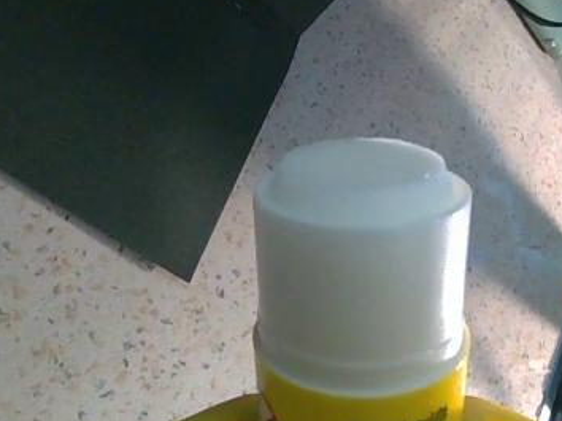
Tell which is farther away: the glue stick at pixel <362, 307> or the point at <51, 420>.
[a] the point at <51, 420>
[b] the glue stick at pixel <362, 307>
a
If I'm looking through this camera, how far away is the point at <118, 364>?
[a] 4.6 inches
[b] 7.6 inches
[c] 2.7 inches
b
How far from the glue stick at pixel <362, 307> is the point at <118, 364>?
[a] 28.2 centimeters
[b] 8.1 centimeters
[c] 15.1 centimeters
c
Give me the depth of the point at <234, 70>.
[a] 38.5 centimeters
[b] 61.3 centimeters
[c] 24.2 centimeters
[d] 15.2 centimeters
c
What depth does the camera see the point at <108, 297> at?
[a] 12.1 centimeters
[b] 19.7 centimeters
b
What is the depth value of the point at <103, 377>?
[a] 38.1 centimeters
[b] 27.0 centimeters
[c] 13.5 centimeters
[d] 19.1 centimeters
d
